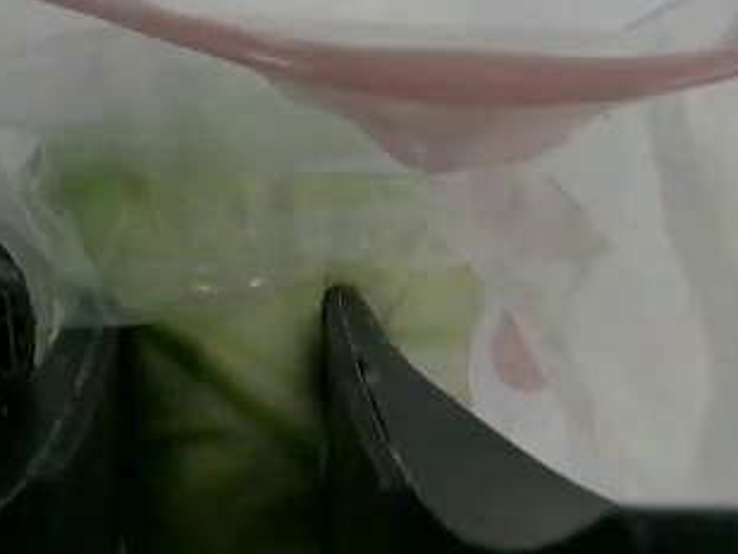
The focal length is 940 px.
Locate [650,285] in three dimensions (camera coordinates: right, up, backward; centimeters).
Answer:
(10.0, -0.2, -35.1)

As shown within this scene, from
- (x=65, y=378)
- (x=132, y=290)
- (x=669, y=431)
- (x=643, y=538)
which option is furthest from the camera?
(x=669, y=431)

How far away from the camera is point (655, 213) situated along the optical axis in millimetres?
356

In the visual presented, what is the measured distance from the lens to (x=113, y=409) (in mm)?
96

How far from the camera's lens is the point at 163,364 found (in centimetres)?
10.9

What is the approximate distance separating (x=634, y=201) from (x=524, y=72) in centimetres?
6.2

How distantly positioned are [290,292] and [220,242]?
0.038ft

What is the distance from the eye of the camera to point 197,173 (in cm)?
13.2

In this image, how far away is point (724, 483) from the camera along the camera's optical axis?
1.135 feet

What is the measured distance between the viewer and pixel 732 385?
35.1cm

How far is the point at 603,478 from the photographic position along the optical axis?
339mm

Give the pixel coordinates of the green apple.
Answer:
(220, 423)

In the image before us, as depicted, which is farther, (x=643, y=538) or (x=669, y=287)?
(x=669, y=287)

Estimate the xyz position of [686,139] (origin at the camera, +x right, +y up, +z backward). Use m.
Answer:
(0.118, 0.052, -0.362)

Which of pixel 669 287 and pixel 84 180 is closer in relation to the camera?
pixel 84 180

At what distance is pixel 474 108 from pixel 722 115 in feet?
0.318

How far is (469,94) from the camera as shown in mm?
345
